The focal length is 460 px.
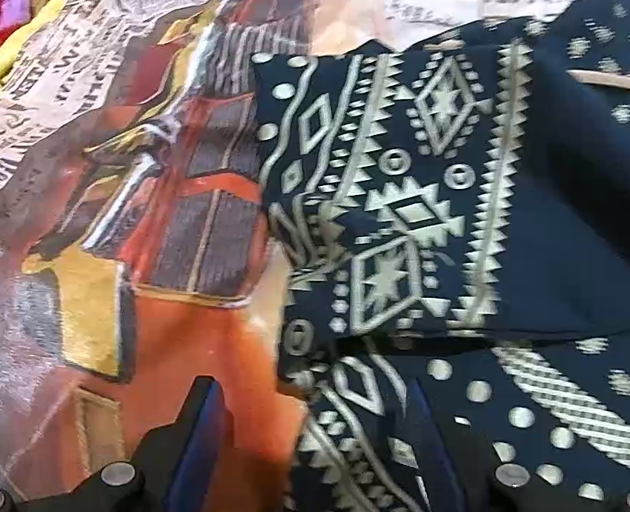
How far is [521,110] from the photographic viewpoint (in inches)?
7.59

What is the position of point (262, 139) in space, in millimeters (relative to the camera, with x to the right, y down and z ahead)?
(-24, -53, 201)

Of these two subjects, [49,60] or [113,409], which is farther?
[49,60]

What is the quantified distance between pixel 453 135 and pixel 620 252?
9.4 centimetres

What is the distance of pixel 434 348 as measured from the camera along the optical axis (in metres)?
0.167

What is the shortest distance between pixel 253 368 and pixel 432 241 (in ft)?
0.290

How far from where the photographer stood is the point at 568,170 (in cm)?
18.5

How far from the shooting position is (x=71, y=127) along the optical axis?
0.183m

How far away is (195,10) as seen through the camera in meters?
0.241

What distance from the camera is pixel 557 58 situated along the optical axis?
0.654 ft

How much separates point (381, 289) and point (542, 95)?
132 mm

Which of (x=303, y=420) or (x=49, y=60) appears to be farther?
(x=49, y=60)

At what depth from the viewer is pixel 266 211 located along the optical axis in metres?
0.194

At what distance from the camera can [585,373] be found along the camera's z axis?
156mm

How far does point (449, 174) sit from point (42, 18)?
1.043ft

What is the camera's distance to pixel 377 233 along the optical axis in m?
0.168

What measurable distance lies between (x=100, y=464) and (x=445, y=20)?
26.7 cm

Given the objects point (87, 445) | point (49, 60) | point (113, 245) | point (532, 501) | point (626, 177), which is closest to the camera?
point (532, 501)

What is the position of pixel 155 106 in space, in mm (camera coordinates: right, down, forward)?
(-77, -73, 202)

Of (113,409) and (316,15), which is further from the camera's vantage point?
(316,15)

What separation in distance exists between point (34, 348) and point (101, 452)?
0.127 ft

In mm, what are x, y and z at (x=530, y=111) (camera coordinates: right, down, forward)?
(103, -70, 192)

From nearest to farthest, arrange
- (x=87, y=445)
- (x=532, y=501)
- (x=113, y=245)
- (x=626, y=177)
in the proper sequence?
(x=532, y=501) → (x=87, y=445) → (x=113, y=245) → (x=626, y=177)
